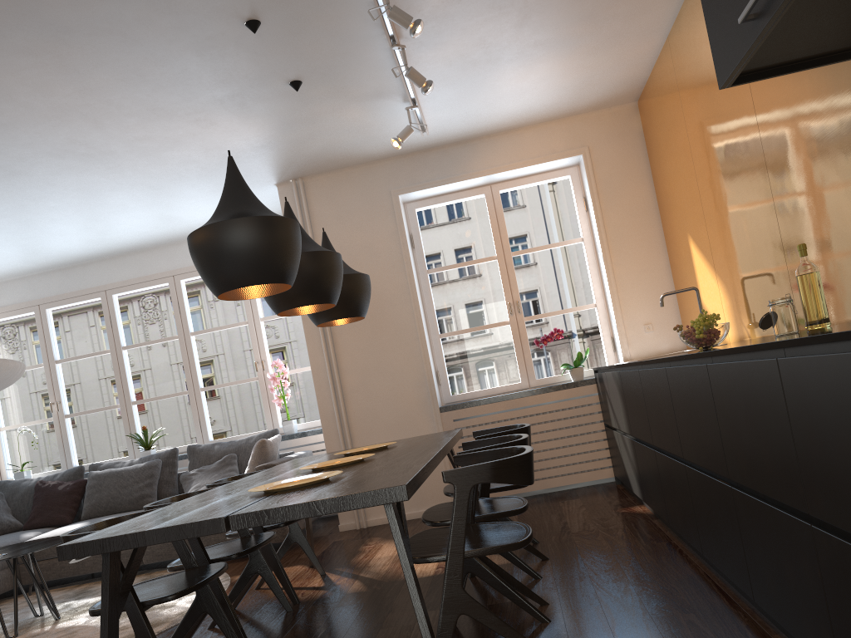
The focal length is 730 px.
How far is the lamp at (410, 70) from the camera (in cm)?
390.0
